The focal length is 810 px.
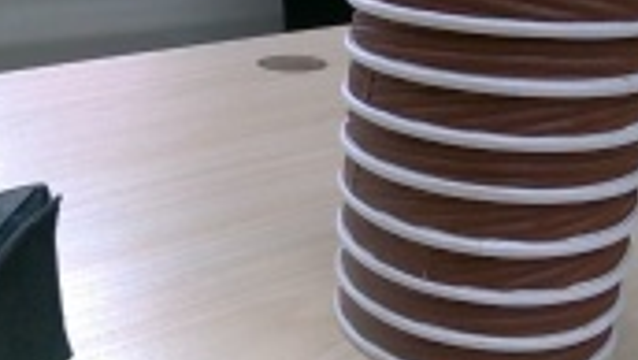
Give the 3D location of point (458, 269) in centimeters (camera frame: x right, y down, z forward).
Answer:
(3.6, 2.3, 21.1)

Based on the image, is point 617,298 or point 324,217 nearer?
point 617,298

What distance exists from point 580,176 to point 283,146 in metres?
0.217

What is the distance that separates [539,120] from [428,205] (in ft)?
0.117

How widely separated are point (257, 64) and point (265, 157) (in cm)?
18.2

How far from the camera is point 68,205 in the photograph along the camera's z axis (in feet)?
1.071

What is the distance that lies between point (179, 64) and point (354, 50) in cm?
34.6

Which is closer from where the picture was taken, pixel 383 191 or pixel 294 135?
pixel 383 191

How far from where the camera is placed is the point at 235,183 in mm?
355

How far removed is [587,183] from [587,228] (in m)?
0.013

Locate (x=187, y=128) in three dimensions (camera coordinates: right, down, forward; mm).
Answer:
(-70, -27, 425)

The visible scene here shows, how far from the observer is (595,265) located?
0.703 feet

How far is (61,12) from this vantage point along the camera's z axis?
1.600m

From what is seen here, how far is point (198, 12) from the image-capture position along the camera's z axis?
178.1 cm

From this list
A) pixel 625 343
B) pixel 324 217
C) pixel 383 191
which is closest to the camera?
pixel 383 191

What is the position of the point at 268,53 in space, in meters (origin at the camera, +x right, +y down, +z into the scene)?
(-0.037, -0.092, 0.585)

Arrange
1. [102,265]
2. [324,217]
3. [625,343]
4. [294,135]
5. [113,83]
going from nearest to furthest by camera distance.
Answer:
1. [625,343]
2. [102,265]
3. [324,217]
4. [294,135]
5. [113,83]

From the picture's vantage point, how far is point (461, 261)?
21.0 centimetres

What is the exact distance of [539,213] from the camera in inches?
8.02

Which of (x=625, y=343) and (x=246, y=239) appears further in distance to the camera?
(x=246, y=239)

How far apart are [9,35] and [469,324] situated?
151.7 cm

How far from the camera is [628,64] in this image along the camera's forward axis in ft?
0.641

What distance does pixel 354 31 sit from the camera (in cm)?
22.3
